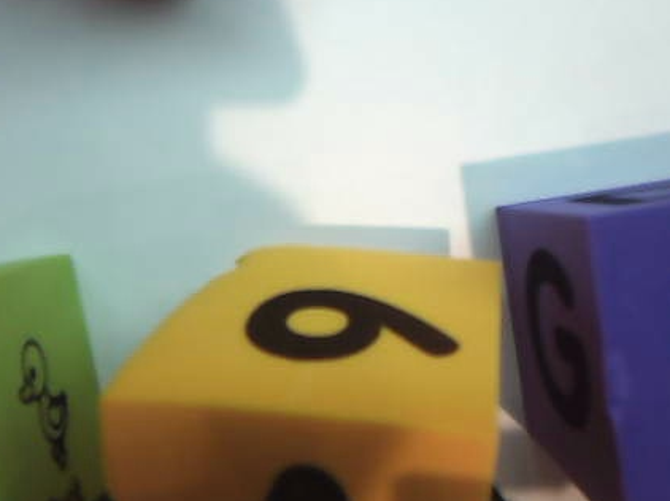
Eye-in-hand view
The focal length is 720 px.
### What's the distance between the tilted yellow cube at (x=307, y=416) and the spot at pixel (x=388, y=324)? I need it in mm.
about 28 millimetres

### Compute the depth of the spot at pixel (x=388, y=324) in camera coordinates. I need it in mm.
about 108 millimetres

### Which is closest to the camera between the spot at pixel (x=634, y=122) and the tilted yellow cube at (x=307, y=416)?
the tilted yellow cube at (x=307, y=416)

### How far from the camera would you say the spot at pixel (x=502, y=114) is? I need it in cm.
about 15.1 centimetres

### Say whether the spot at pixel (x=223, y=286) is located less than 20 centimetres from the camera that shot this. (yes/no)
yes

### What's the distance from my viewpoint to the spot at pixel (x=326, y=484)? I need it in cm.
about 8.5 centimetres

